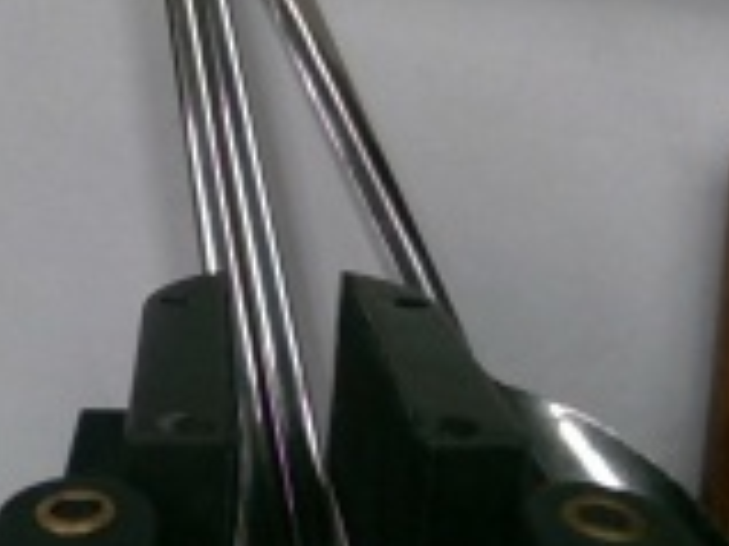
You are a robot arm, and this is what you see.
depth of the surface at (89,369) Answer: 13.1 cm.
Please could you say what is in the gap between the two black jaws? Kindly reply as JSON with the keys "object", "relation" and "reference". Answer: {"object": "shiny metal rods", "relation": "between", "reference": "two black jaws"}
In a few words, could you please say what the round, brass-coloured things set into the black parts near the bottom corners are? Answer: Metal rings around holes
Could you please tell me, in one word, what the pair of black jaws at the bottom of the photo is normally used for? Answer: Gripping
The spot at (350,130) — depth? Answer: 15.1 cm.
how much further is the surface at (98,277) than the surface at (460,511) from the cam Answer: 6.5 cm.
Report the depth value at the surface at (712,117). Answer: 16.0 cm.
